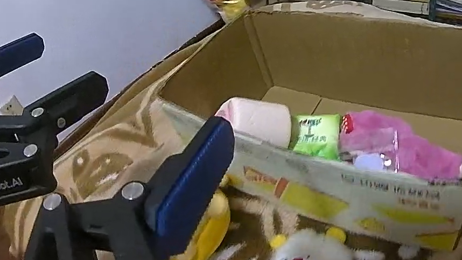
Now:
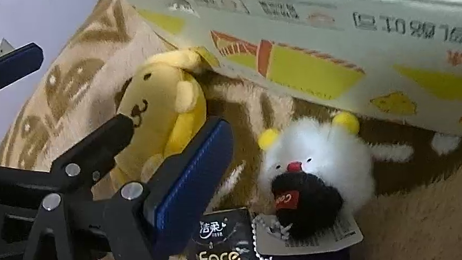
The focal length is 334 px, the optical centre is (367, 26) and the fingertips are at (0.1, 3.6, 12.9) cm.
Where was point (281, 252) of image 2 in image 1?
out of view
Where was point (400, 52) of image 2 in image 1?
[370, 196]
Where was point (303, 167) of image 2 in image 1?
out of view
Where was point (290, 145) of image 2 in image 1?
[295, 247]
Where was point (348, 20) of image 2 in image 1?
[338, 177]
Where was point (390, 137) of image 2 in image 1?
[367, 246]
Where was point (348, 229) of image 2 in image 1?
out of view
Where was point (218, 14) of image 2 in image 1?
[252, 158]
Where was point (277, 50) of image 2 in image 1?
[291, 185]
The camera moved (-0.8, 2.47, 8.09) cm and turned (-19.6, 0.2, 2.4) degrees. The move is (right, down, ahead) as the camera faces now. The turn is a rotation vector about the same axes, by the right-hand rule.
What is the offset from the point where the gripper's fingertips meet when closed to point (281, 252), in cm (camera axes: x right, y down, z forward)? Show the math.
Same point in image 1: out of view, so can't triangulate
Estimated depth ≈ 12.2 cm
Right of the camera ≈ -3.9 cm
Down from the camera ≈ 10.2 cm
From the fingertips = (right, down, depth) − fingertips = (-3.9, 10.2, 12.2) − (0.1, 3.6, 12.9) = (-4.0, 6.6, -0.7) cm
Between the fingers? no
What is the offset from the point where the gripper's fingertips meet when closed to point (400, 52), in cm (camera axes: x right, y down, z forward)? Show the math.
Same point in image 1: (370, 196)
Lens distortion: large, but it has little effect on this depth
With the camera's turn undone = (370, 196) rotated by (19.6, -0.2, -2.4) degrees = (373, 69)
Shift in x = 373 − 400 = -27 px
Pixels from centre = 373 − 367 = 6 px
Depth = (focal length × move right − pixels from centre × move ahead) ÷ shift = (334 × (-0.8) − 6 × 8.09) ÷ (-27) = (-267.2 − 48.54) ÷ (-27) = -315.74 ÷ (-27) = 11.7 cm
Right of the camera = (x − centre x) × depth ÷ focal length = (400 − 367) × 11.7 ÷ 334 = 1.2 cm
Down from the camera = (y − centre y) × depth ÷ focal length = (52 − 26) × 11.7 ÷ 334 = 0.9 cm
From the fingertips = (right, down, depth) − fingertips = (1.2, 0.9, 11.7) − (0.1, 3.6, 12.9) = (1.1, -2.7, -1.2) cm
Between the fingers? no
